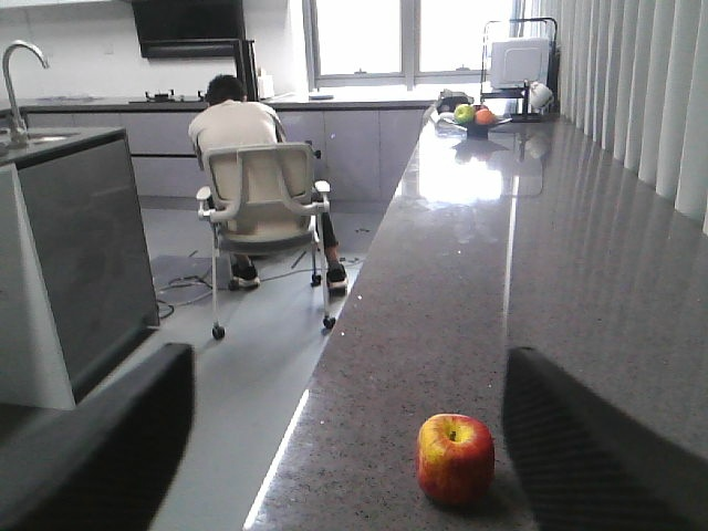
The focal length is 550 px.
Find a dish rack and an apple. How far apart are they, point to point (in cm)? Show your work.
Dish rack: pixel (519, 61), depth ≈ 298.9 cm
Apple: pixel (454, 458), depth ≈ 45.9 cm
Offset in the image plane ≈ 145.4 cm
Depth offset = 298.9 − 45.9 = 253.0 cm
Straight-line distance = √(offset in the image plane² + depth offset²) = √(145.4² + 253.0²) = 291.8 cm
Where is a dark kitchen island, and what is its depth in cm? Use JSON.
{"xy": [77, 254], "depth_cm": 204.0}
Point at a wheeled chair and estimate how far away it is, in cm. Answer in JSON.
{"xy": [263, 211], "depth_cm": 231.5}
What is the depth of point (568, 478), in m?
0.09
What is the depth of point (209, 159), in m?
2.15
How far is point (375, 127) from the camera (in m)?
4.05
